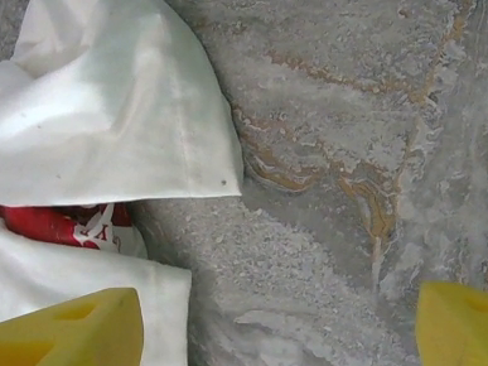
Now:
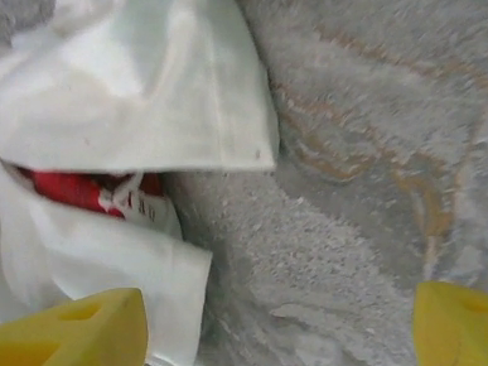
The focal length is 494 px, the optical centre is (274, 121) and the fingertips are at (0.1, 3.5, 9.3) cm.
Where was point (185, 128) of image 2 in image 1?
[154, 160]
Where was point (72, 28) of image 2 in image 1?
[38, 65]
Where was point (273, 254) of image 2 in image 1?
[235, 264]
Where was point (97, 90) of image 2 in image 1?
[67, 127]
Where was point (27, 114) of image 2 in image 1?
out of view
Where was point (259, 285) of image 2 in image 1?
[223, 295]
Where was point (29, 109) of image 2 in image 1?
out of view
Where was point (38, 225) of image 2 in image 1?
[11, 261]
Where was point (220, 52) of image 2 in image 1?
[185, 88]
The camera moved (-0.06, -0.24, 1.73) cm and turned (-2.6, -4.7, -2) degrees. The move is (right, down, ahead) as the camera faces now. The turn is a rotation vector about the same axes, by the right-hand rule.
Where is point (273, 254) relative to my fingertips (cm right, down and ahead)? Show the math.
Match in image 1: (235, 264)
Lens distortion: small
Without the rotation = (235, 264) rotated by (2.6, 4.7, 2) degrees = (271, 239)
Parallax in y = 239 − 254 = -15 px
Pixels from centre = 239 − 121 = 118 px
Depth = (focal length × move down − pixels from centre × move ahead) ÷ parallax = (494 × (-0.24) − 118 × 1.73) ÷ (-15) = (-118.56 − 204.14) ÷ (-15) = -322.7 ÷ (-15) = 21.5 cm
Right of the camera = (x − centre x) × depth ÷ focal length = (273 − 274) × 21.5 ÷ 494 = 0.0 cm
Down from the camera = (y − centre y) × depth ÷ focal length = (254 − 121) × 21.5 ÷ 494 = 5.8 cm
Offset = (right, down, depth) − fingertips = (0.0, 5.8, 21.5) − (0.1, 3.5, 9.3) = (-0.1, 2.3, 12.2) cm
Between the fingers? no
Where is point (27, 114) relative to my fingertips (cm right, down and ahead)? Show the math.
Match in image 1: out of view, so can't triangulate
Depth by eye ≈ 25.2 cm
Right of the camera = (x − centre x) × depth ÷ focal length = (27 − 274) × 25.2 ÷ 494 = -12.6 cm
Down from the camera = (y − centre y) × depth ÷ focal length = (114 − 121) × 25.2 ÷ 494 = -0.4 cm
Offset = (right, down, depth) − fingertips = (-12.6, -0.4, 25.2) − (0.1, 3.5, 9.3) = (-12.7, -3.9, 15.9) cm
Between the fingers? no
